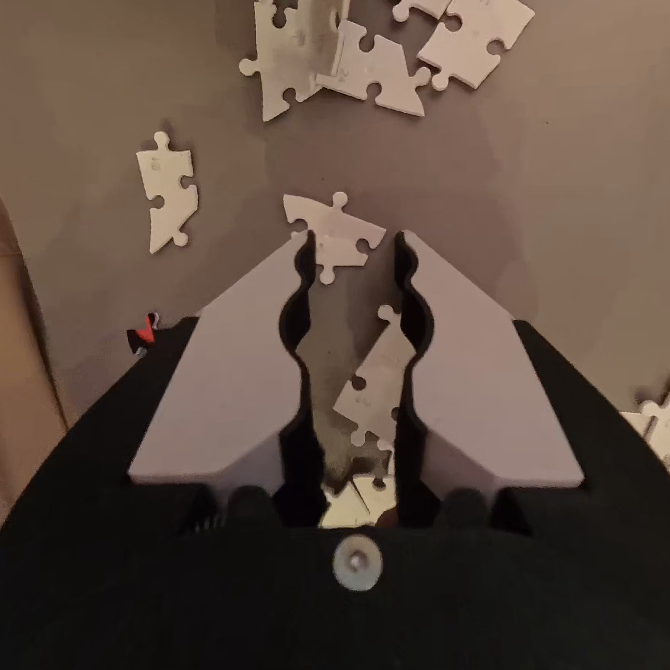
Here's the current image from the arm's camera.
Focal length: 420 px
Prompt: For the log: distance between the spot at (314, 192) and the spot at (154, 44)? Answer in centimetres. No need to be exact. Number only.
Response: 9

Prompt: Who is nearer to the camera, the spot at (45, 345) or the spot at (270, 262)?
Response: spot at (270, 262)

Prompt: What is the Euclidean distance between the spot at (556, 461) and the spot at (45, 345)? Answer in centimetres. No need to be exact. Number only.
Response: 26

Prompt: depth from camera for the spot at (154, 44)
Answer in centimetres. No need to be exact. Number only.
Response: 15

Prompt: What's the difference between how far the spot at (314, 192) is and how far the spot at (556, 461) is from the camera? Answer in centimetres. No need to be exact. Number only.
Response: 9

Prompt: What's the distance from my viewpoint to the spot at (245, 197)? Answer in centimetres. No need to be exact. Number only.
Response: 16

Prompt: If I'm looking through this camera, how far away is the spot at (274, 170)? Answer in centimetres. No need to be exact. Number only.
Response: 15

